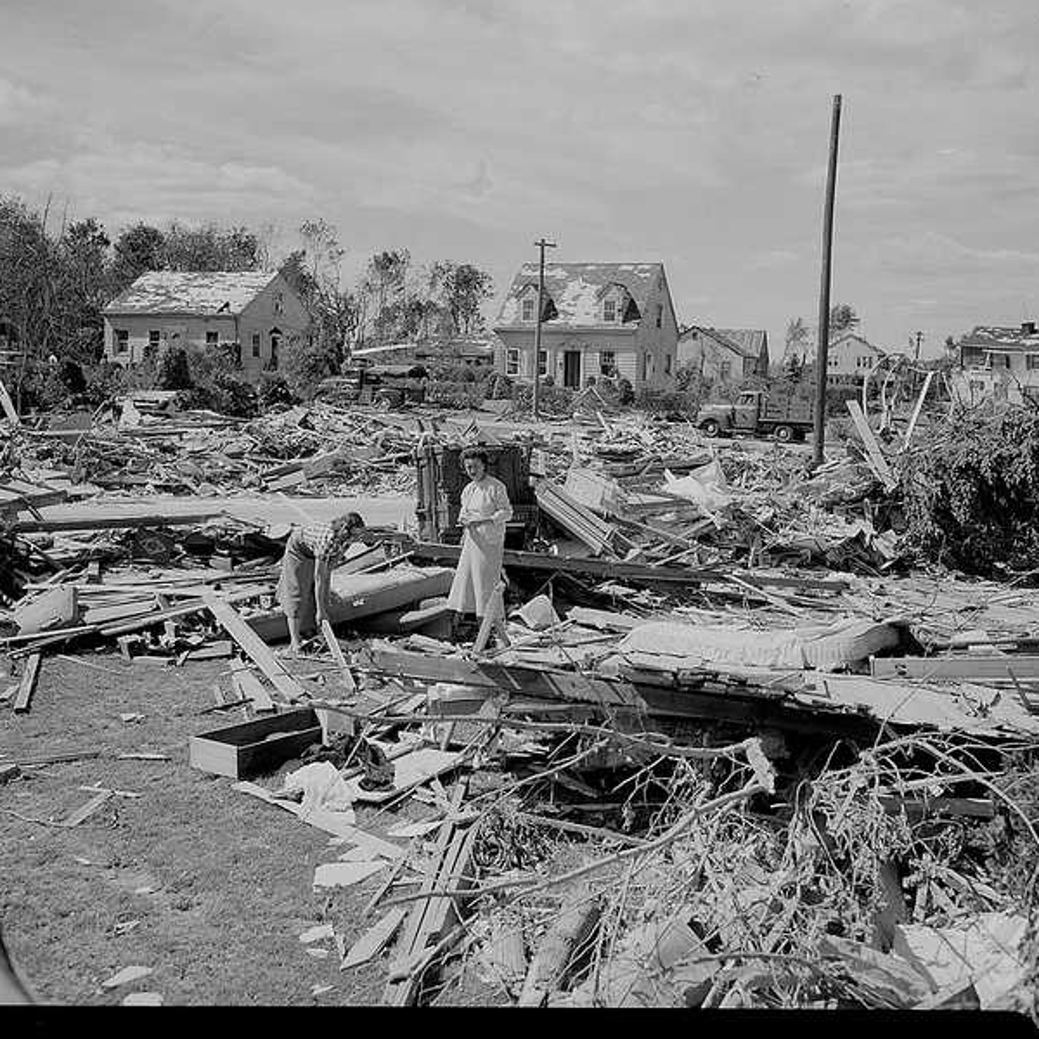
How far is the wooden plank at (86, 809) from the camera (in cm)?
697.3
